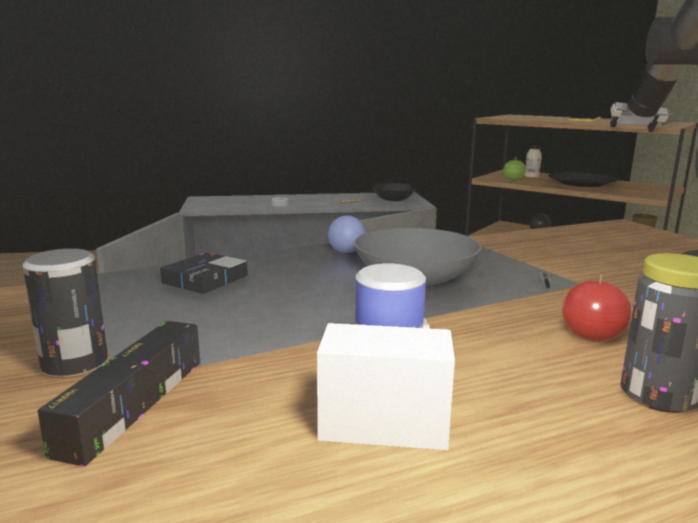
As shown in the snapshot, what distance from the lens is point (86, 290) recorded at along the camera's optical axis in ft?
1.90

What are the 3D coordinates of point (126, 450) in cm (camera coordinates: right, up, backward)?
(-18.5, -15.7, -47.8)

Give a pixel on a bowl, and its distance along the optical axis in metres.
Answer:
(420, 250), 0.966 metres

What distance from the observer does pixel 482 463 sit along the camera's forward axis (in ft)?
1.53

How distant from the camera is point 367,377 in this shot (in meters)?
0.47

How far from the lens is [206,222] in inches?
82.96

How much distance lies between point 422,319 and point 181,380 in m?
0.25

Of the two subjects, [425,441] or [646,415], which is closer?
[425,441]

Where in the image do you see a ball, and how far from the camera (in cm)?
[345, 234], 98.3 cm

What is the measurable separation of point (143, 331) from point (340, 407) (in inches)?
12.96

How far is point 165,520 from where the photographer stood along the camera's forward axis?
402 mm

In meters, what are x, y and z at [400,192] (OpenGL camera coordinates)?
(0.179, 0.239, -1.978)

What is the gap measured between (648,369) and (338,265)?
0.52 metres

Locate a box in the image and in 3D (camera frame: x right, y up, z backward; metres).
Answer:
[385,386], at (0.030, -0.102, -0.469)

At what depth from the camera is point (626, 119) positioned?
5.111 ft

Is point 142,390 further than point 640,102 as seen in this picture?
No

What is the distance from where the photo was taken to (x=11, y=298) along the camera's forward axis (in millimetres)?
802

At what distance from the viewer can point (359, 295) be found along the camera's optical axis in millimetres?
532

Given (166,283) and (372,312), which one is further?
(166,283)

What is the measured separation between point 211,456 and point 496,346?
13.91 inches
